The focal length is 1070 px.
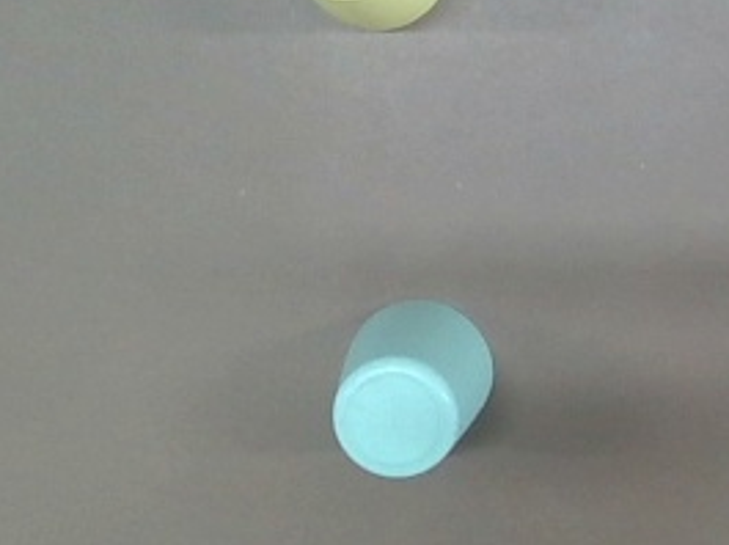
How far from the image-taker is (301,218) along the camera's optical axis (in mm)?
565

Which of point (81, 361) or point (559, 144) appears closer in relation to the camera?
point (559, 144)

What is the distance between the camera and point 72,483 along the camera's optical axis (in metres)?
0.617

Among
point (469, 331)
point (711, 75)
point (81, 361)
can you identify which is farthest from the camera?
point (81, 361)

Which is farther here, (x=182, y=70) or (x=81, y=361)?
(x=81, y=361)

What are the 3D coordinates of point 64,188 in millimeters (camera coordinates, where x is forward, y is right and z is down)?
(587, -151, -44)

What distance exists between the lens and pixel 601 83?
52.2 cm

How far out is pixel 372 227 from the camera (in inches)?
21.98

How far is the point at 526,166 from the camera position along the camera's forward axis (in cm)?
53.7

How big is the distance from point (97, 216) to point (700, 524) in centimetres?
35.6

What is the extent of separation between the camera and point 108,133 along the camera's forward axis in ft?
1.892

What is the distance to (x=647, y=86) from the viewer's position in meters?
0.517

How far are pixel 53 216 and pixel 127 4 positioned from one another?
117 mm

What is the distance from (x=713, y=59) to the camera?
1.667 ft

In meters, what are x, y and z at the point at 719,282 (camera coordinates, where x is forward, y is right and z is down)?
(0.527, 0.182, 0.005)

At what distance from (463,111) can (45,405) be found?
0.274m

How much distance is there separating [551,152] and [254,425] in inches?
8.44

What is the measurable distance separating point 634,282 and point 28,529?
0.355 metres

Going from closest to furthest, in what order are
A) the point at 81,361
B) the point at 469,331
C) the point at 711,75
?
the point at 711,75
the point at 469,331
the point at 81,361

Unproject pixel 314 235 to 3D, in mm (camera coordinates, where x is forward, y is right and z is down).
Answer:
(565, -23, -20)

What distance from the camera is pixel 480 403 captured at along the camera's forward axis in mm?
538

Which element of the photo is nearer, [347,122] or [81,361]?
[347,122]

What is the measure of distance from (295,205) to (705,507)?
26.8 centimetres
